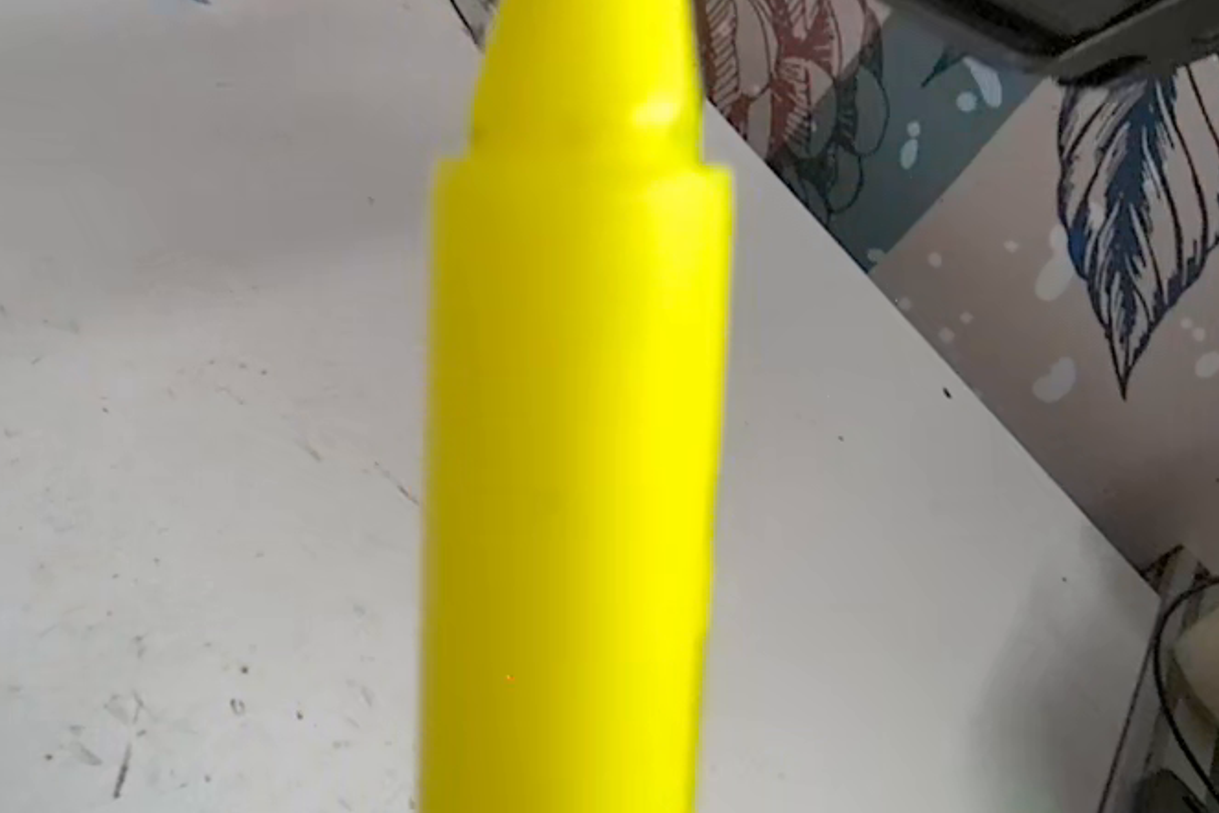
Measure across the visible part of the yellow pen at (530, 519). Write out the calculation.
True span ≈ 1.4 cm
Edges: (425, 517), (711, 525)
Span in the image = √((711 - 425)² + (525 - 517)²) = 286 px
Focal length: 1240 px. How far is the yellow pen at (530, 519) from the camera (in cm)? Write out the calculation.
Depth = focal length · true span / span in the image = 1240 · 1.4 / 286 = 6.1 cm
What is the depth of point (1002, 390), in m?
0.704
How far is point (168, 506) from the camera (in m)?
0.309
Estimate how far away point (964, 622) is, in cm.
49.5
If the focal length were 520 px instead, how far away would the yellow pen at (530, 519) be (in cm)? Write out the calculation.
Depth = focal length · true span / span in the image = 520 · 1.4 / 286 = 2.5 cm
